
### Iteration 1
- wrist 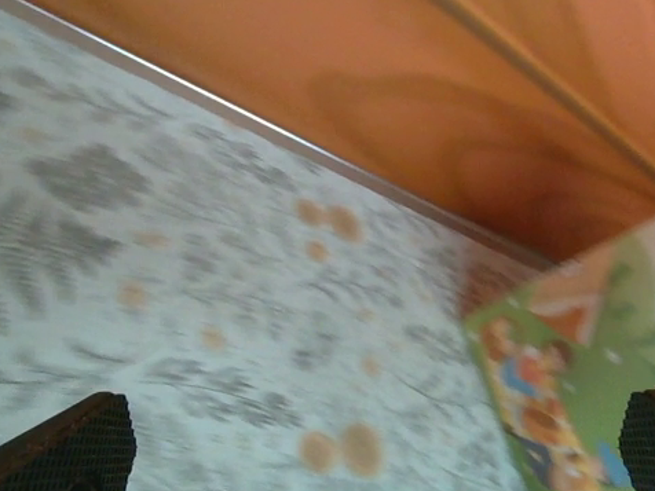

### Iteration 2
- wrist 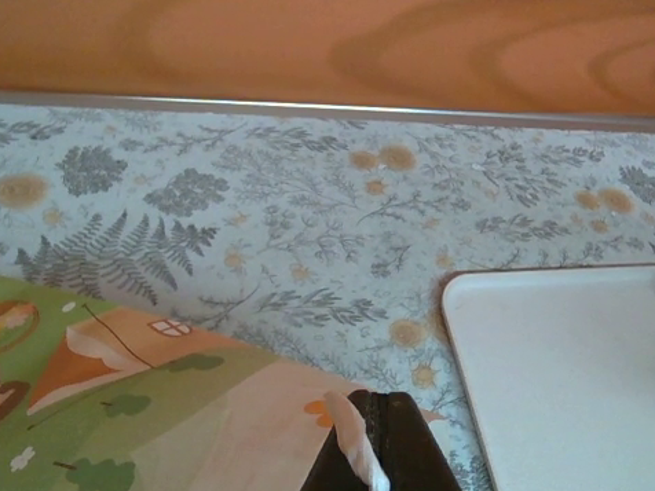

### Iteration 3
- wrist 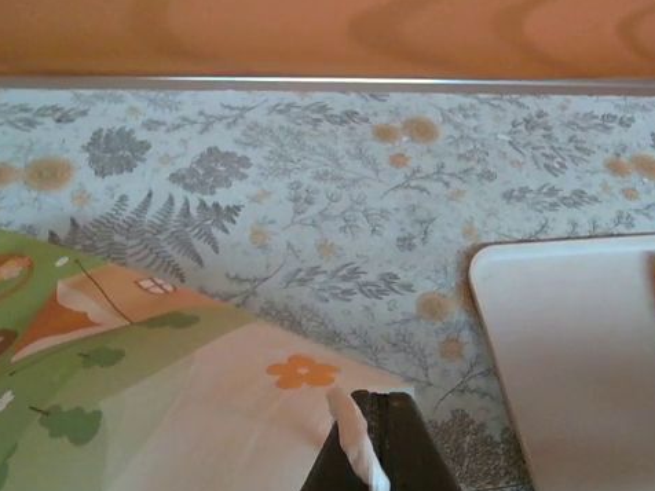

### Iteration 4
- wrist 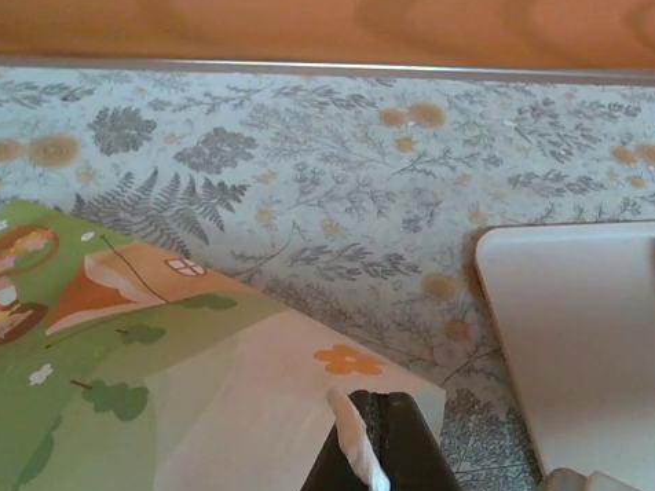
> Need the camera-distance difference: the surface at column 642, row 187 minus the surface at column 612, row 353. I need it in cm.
11.5
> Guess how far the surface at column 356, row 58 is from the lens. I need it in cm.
61.9
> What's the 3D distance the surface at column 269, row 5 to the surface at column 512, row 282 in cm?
37.2
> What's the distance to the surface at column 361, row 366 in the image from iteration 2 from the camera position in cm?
42.4
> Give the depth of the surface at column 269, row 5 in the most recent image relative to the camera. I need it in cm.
55.7
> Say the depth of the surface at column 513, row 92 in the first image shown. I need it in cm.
52.7
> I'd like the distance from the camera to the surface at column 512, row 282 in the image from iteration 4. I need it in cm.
44.8
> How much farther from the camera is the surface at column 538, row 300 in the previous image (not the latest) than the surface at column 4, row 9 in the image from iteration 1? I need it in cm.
6.5
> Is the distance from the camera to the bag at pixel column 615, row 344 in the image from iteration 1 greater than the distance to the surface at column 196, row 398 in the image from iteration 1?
Yes.
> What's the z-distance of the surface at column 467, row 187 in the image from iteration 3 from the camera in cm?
52.3
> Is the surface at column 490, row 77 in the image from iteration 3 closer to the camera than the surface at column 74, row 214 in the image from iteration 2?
No.
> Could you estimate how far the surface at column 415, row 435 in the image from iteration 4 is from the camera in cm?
7.3
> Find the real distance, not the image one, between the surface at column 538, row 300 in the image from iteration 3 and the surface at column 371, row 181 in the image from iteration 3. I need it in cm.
18.8
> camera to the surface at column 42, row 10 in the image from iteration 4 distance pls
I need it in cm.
53.3
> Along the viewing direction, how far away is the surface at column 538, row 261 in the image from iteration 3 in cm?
47.7
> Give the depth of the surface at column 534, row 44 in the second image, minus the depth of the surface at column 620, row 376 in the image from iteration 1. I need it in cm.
21.0
